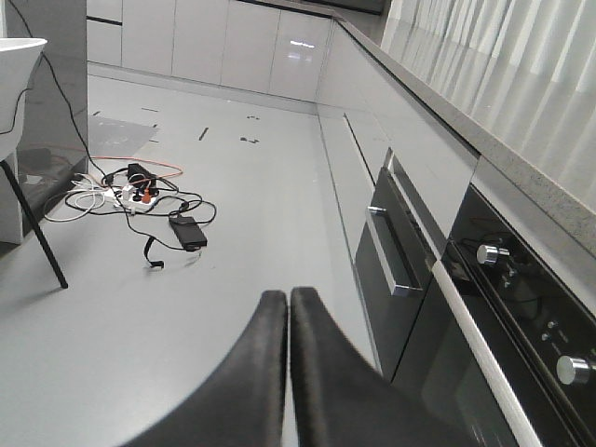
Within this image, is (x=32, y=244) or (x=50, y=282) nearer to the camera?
(x=50, y=282)

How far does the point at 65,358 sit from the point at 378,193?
1053 millimetres

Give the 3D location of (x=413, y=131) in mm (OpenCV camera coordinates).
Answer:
(345, -192, 1250)

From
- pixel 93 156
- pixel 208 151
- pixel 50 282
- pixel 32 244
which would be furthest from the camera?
pixel 208 151

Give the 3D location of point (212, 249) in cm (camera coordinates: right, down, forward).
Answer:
(-29.4, 18.6, 183.5)

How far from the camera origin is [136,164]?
87.50 inches

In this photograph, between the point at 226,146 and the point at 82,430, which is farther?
the point at 226,146

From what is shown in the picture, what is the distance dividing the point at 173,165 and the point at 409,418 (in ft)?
8.295

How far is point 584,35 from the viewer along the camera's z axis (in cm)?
158.1

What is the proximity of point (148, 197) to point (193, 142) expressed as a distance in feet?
2.873

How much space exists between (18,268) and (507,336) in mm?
1488

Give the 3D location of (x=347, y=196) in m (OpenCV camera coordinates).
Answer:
(0.277, -0.025, 2.079)

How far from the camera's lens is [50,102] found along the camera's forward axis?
1728 millimetres

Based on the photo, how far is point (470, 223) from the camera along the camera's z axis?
847mm

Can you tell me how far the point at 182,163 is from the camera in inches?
99.69

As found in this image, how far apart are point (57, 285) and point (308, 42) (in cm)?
282.1

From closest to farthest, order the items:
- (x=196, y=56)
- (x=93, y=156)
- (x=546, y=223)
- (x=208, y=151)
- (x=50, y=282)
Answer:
1. (x=546, y=223)
2. (x=50, y=282)
3. (x=93, y=156)
4. (x=208, y=151)
5. (x=196, y=56)

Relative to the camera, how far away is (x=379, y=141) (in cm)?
163.9

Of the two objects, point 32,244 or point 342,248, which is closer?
point 32,244

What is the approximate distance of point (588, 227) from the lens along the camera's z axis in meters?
0.540

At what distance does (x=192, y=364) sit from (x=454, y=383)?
0.748 m

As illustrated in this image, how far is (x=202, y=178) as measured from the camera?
241.5 centimetres

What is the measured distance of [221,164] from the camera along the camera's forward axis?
2628 millimetres
